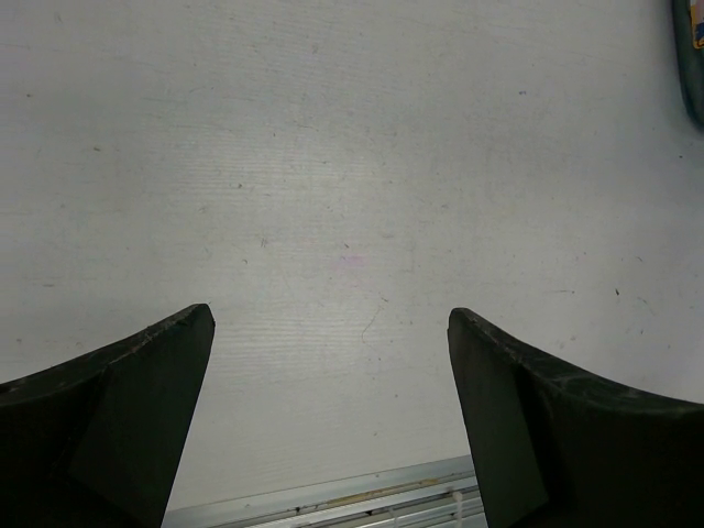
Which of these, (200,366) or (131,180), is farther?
(131,180)

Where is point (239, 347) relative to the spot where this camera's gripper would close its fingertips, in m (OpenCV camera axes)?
(-0.074, 0.043, 0.177)

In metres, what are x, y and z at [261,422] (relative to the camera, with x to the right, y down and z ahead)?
(-0.065, 0.122, 0.339)

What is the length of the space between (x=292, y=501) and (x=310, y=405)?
8.3 cm

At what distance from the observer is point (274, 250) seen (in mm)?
328

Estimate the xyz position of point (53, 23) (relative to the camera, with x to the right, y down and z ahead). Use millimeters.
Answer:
(-180, -152, 265)

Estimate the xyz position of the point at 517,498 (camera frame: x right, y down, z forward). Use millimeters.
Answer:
(37, 49, 90)

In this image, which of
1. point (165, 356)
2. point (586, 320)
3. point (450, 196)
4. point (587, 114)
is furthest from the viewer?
point (586, 320)

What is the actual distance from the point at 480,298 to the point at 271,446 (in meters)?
0.222

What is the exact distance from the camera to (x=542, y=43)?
39.0 cm

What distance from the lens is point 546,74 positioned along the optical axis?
39.5cm

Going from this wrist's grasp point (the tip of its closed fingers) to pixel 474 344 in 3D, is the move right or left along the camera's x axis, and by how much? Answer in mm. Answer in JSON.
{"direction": "right", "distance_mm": 42}

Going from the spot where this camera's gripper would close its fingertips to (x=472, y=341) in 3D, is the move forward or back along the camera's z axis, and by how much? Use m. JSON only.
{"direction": "back", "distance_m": 0.028}

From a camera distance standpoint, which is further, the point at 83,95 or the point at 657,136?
the point at 657,136

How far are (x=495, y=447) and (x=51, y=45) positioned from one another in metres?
0.328

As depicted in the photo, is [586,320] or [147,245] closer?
[147,245]

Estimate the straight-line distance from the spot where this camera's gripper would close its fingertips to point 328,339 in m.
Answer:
0.205

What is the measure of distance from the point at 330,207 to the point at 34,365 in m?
0.231

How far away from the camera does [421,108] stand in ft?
1.167

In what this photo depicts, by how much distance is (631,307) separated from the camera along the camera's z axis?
1.527 feet

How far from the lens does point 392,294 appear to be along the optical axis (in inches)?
14.39

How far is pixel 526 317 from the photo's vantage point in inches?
16.42

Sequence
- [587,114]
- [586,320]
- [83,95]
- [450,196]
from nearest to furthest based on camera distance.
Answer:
[83,95], [450,196], [587,114], [586,320]

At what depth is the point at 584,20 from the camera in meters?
0.402

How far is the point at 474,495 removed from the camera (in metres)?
0.423

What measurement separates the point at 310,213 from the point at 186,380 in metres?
0.220

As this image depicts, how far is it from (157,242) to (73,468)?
0.244 m
